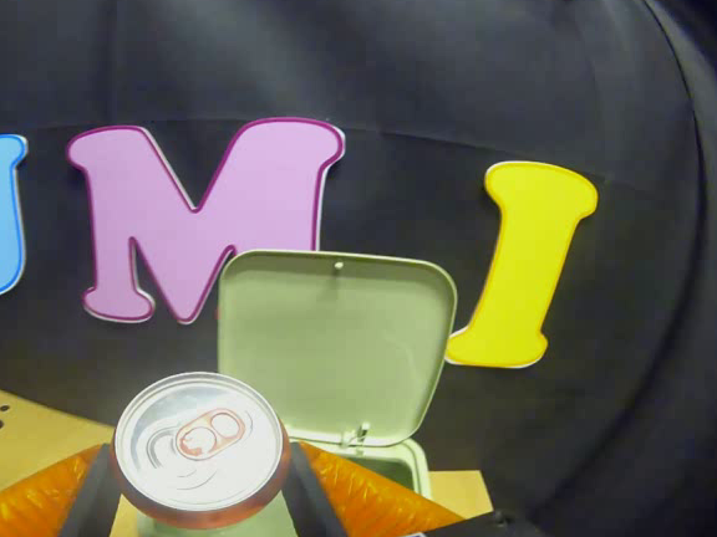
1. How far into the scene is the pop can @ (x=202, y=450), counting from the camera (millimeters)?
109 millimeters
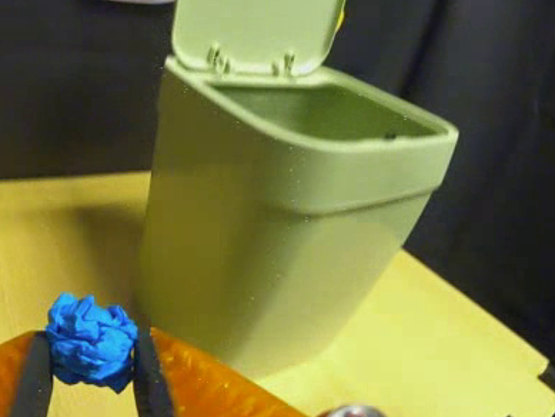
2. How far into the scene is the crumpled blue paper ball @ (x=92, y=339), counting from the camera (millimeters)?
129 millimeters
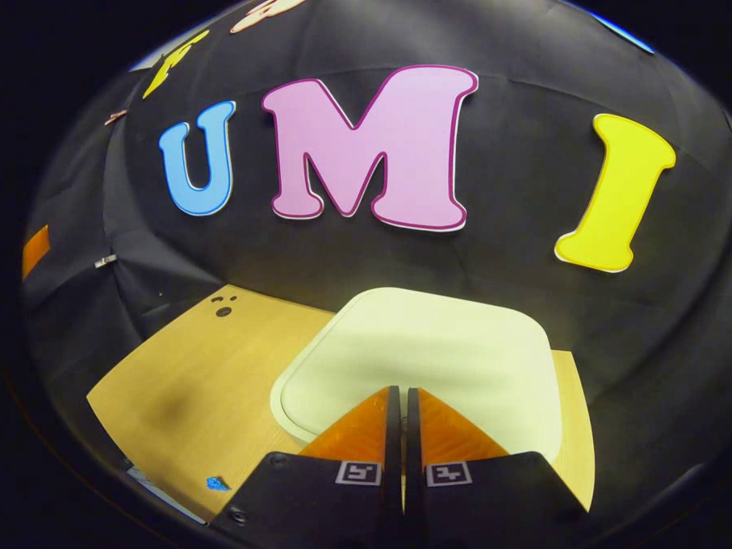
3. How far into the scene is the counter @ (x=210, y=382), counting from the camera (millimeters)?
439 millimeters
